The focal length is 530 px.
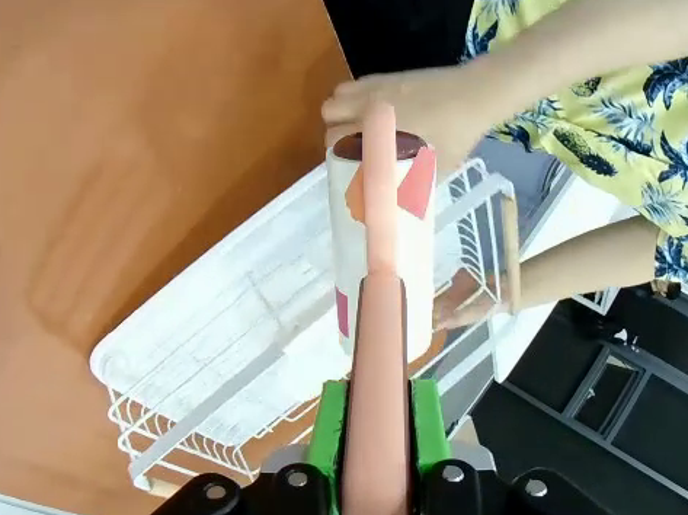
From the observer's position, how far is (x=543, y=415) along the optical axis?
4659 mm

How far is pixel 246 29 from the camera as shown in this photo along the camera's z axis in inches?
17.29

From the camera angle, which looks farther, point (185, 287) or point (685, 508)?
point (685, 508)

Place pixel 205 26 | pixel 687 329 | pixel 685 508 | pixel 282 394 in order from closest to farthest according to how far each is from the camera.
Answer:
pixel 205 26 < pixel 282 394 < pixel 685 508 < pixel 687 329

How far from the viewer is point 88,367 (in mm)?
466

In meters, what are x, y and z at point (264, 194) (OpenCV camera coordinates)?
(-0.085, -0.067, 0.550)

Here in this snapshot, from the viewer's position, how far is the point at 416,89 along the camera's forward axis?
0.415m

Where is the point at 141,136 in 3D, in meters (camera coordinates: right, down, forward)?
(-0.170, -0.102, 0.414)

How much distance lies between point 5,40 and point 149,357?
0.336 meters

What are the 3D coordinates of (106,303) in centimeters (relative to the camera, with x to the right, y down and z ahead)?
(-22.1, 4.1, 45.7)

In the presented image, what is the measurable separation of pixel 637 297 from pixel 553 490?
5.720 metres

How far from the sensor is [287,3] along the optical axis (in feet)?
1.494

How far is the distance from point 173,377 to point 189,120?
0.908 feet

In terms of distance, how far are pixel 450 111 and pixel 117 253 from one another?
312 millimetres

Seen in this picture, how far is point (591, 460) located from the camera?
13.959ft

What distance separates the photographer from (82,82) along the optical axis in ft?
1.153

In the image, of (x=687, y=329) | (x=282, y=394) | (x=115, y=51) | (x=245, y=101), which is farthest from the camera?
(x=687, y=329)

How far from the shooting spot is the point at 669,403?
4.257 metres

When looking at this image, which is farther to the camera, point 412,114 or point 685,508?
point 685,508

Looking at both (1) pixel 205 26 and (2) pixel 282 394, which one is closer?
(1) pixel 205 26

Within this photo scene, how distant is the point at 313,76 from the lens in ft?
1.721

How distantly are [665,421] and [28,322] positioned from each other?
17.216 feet
